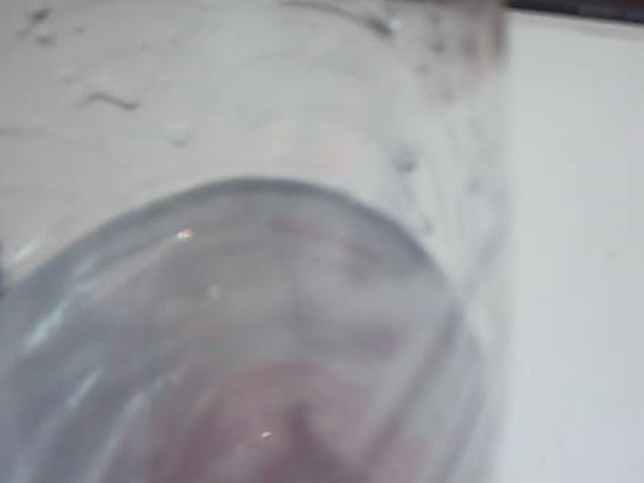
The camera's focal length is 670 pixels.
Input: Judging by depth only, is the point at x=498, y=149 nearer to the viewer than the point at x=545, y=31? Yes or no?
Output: yes
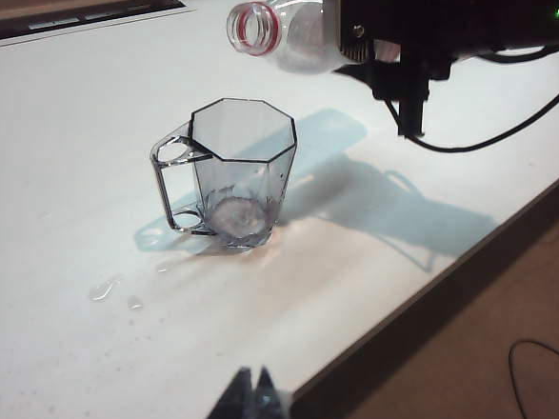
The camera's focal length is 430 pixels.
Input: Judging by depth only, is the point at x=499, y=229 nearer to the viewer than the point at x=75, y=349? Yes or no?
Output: no
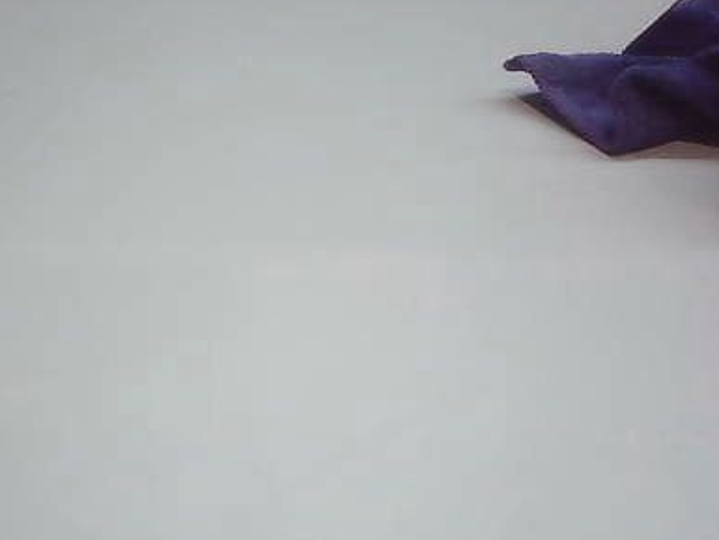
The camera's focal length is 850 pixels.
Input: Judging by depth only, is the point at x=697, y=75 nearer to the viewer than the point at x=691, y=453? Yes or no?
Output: no
